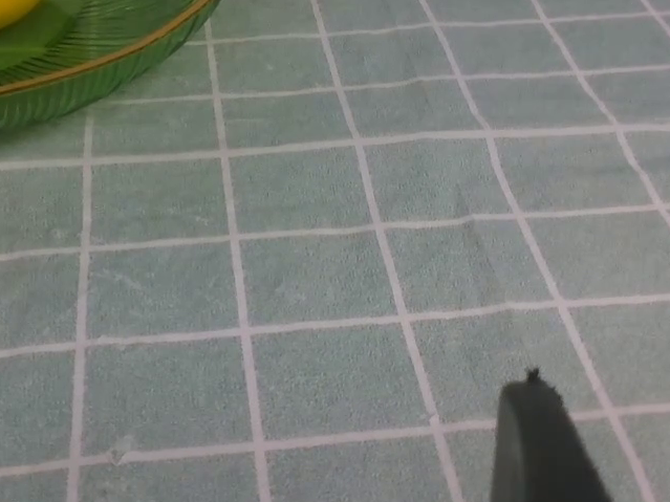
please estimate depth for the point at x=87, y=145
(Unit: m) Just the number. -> 0.340
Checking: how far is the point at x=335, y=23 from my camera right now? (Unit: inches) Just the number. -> 16.1
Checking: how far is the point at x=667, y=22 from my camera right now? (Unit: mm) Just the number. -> 415
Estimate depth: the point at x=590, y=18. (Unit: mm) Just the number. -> 415
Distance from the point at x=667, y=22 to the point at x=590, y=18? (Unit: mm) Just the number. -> 32
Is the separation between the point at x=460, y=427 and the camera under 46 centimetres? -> Yes
